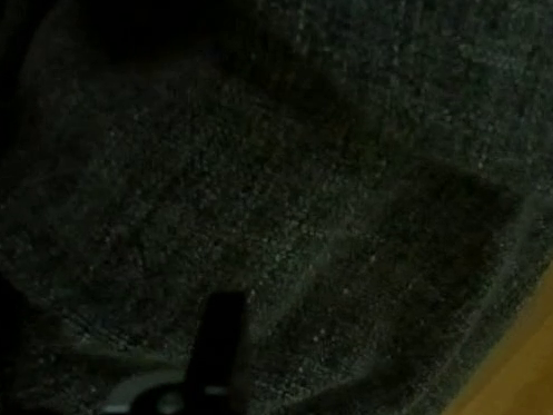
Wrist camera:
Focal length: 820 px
**Question:** 0.7 meters: is the spot at pixel (395, 316) farther than that from the camera? Return a boolean.
**Answer:** False

**Question:** How far back from the lens is the spot at pixel (428, 151)?
**Answer:** Maybe 0.274 meters.

**Question:** For this image, determine the depth of the spot at pixel (341, 347).
**Answer:** 0.337 meters from the camera.

